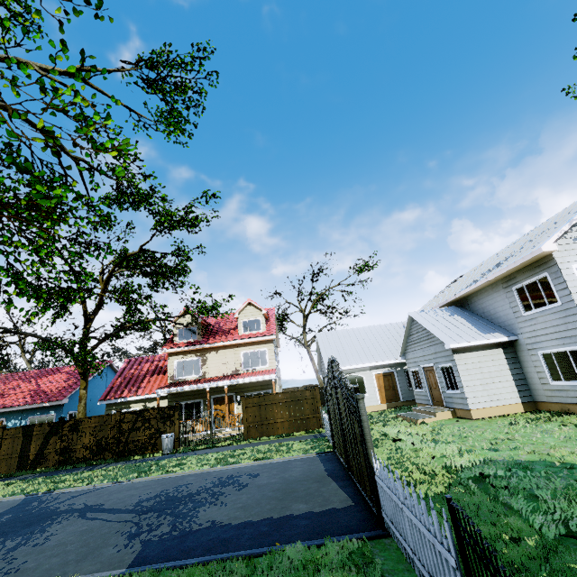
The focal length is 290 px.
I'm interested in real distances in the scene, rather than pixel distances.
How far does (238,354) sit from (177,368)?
4.65 m

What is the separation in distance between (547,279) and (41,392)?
3274cm

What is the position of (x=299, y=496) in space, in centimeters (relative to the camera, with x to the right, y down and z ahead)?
(30, 550, 763)

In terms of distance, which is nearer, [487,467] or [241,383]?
[487,467]

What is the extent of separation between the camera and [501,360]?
13.9 m

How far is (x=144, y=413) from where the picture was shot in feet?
55.4

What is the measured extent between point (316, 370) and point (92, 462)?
84.7 ft

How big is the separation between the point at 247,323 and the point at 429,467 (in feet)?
53.7

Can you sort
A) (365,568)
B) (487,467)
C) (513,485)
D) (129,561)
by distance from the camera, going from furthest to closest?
(487,467) > (513,485) > (129,561) > (365,568)

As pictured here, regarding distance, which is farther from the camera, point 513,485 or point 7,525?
point 7,525

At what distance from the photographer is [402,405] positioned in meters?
20.9

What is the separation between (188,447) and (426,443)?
12448mm

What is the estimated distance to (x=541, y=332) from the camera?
12.4 meters

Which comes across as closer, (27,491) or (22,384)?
(27,491)

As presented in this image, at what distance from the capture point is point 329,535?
5.57 m

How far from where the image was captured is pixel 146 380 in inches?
893

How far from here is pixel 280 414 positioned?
55.1 feet

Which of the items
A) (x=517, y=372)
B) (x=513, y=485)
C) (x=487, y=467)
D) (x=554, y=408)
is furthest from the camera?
(x=517, y=372)

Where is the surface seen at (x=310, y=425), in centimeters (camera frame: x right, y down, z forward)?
(127, 785, 1658)

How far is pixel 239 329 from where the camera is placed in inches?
881

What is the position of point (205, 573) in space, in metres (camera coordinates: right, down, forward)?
(-1.37, 4.69, 4.74)

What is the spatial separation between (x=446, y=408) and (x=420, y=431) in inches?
127

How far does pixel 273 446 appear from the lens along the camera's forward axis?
1384cm
